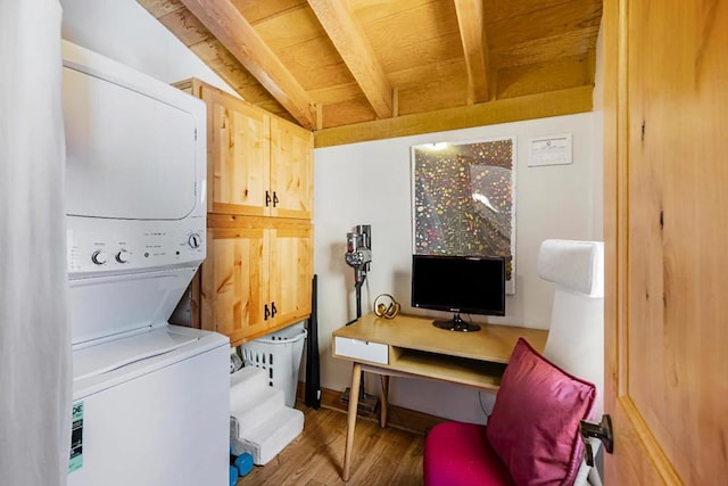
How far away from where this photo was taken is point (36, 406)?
0.65 m

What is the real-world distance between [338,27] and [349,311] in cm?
175

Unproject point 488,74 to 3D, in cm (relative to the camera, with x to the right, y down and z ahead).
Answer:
(72, -98, 196)

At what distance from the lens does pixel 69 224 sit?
1.02m

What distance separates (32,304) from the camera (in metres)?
0.65

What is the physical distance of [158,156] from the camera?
49.8 inches

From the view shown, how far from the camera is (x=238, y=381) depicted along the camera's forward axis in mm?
2055

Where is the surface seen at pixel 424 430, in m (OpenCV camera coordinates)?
(0.39, 1.21, 2.16)

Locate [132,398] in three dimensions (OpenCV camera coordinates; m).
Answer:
(-0.71, 0.48, 1.04)

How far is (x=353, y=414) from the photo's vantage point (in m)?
1.76

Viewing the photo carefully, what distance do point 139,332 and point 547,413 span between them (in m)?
1.54

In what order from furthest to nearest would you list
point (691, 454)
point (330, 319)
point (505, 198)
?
point (330, 319)
point (505, 198)
point (691, 454)

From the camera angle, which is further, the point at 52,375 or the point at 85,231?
the point at 85,231

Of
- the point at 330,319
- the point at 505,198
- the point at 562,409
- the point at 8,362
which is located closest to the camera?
the point at 8,362

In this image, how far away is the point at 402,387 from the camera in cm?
227

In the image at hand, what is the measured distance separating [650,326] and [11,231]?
3.47 ft

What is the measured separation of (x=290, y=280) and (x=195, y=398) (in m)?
1.10

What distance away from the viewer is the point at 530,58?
1.88 meters

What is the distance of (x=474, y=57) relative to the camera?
5.68 feet

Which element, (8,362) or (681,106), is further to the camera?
(8,362)

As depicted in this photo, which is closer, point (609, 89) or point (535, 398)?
point (609, 89)

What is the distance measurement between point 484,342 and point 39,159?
173 cm

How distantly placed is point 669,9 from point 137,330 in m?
1.73
